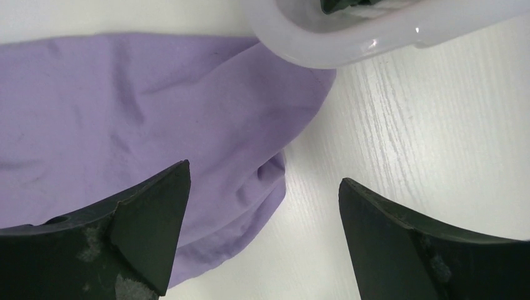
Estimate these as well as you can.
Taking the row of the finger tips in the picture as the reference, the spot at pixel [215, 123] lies above it.
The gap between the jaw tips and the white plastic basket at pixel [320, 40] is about 7.8 cm.
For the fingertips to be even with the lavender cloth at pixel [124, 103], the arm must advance 10.9 cm.
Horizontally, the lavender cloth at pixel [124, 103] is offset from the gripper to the left.
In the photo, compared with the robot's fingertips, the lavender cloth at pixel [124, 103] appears higher.
